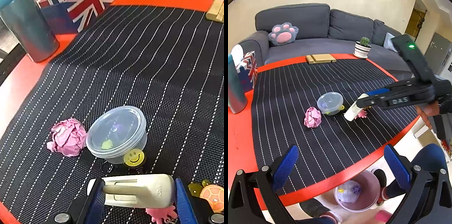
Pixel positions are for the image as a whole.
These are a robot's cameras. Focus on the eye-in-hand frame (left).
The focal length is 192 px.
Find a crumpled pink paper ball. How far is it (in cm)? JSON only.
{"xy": [69, 137], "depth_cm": 18.3}
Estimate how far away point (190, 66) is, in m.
0.229
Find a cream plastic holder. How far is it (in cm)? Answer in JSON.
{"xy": [138, 192], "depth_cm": 12.1}
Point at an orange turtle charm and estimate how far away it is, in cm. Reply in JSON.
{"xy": [214, 193], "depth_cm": 14.7}
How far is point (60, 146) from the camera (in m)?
0.179
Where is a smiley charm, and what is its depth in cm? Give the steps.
Pixel: (134, 158)
Edge pixels: (126, 165), (143, 152)
Size in pixels = √((143 - 126)² + (165 - 152)²) = 21 px
True size ≈ 2.0 cm
Depth = focal length · true size / size in pixels = 192 · 2.0 / 21 = 18.3 cm
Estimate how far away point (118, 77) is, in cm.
24.0
